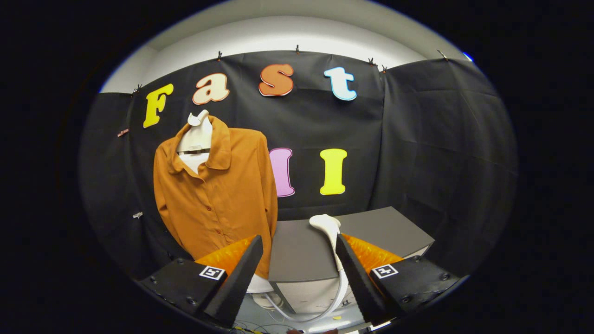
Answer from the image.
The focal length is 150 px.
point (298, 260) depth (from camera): 0.348 meters
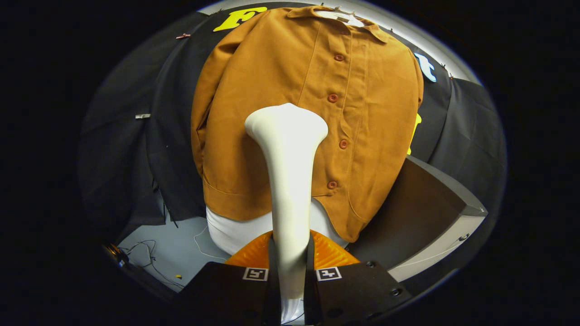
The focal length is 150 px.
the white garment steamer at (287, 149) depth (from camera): 0.126 meters
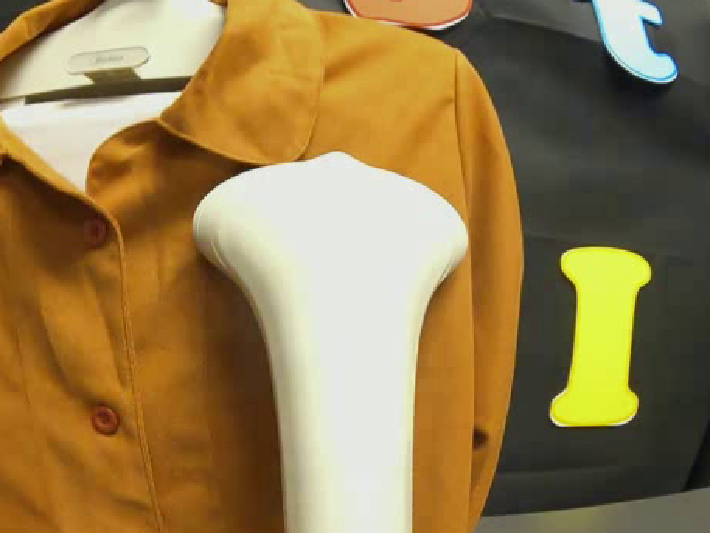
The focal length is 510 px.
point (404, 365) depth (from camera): 0.128 meters
